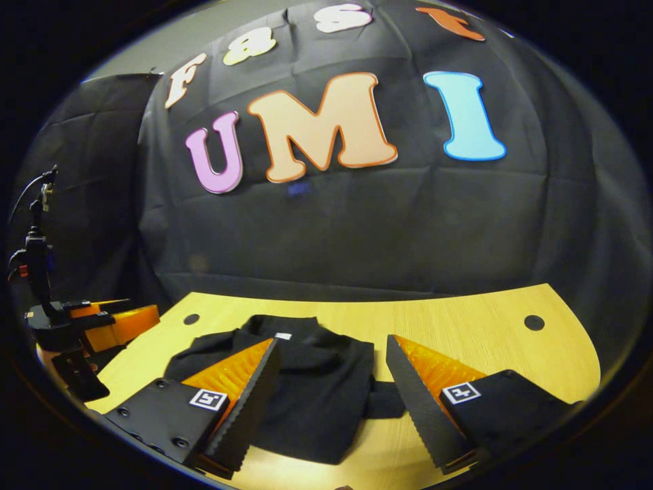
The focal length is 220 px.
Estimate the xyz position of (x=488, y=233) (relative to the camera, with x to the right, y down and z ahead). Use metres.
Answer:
(0.380, -0.043, 0.428)

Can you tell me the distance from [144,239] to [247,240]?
65.5 centimetres

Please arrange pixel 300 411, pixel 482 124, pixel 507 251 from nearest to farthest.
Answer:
pixel 300 411
pixel 482 124
pixel 507 251

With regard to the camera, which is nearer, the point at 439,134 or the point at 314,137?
the point at 439,134

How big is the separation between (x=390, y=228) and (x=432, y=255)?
0.416ft

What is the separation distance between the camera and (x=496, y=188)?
15.40 inches

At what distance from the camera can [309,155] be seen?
53.3 centimetres

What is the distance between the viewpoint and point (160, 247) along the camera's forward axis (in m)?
0.827

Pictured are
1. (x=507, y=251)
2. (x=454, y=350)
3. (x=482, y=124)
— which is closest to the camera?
(x=454, y=350)

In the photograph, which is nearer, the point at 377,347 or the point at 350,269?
the point at 377,347

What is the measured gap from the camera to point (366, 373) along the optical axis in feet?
0.860

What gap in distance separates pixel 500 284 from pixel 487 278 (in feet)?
0.159

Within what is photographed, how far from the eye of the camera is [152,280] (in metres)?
0.866

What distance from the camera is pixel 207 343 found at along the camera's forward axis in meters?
0.339

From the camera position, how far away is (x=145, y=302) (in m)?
0.800

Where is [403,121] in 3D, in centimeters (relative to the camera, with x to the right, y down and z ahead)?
(17.4, -33.0, 42.7)

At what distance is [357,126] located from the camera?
466 millimetres

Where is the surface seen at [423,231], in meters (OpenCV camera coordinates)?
(0.228, -0.042, 0.495)

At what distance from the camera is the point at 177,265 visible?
826 mm

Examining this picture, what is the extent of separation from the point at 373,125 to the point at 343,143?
0.089 meters

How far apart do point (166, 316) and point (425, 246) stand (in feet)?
2.365

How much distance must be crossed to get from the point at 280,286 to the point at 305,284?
95 millimetres

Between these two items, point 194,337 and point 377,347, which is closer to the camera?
point 377,347
